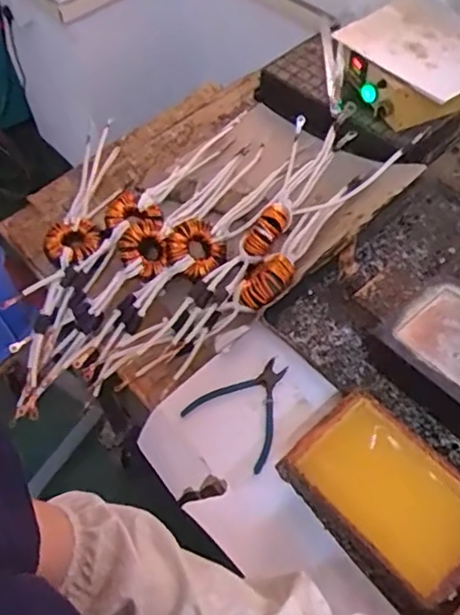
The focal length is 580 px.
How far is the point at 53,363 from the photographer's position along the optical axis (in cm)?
85.8

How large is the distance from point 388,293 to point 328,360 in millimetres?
119

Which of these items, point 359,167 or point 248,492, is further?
point 359,167

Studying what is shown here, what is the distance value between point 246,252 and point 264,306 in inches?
3.68

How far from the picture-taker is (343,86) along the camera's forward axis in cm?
104.2

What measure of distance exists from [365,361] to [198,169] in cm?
45.5

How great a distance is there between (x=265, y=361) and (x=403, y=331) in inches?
7.40

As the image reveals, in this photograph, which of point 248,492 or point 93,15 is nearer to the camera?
point 248,492

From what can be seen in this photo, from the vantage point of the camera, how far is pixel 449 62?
90.0 centimetres

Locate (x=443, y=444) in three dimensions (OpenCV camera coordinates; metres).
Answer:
(0.258, 0.165, 0.713)

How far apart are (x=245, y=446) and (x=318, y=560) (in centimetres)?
15.0

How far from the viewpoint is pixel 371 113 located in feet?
3.160

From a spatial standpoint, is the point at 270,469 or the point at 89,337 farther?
the point at 89,337

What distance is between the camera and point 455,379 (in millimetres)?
674

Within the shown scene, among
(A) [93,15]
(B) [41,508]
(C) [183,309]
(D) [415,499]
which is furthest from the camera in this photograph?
(A) [93,15]

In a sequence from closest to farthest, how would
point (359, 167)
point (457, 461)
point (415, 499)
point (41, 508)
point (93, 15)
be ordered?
point (41, 508), point (415, 499), point (457, 461), point (359, 167), point (93, 15)

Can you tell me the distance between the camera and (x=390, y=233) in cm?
90.0

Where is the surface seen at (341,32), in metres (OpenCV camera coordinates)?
(0.196, -0.482, 1.005)

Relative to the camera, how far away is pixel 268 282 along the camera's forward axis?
2.654 feet

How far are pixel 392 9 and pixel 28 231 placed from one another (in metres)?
0.759

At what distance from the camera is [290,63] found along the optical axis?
3.674ft

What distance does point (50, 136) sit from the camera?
231.0cm

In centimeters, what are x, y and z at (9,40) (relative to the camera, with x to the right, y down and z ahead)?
(-69.0, -83.3, 177.1)
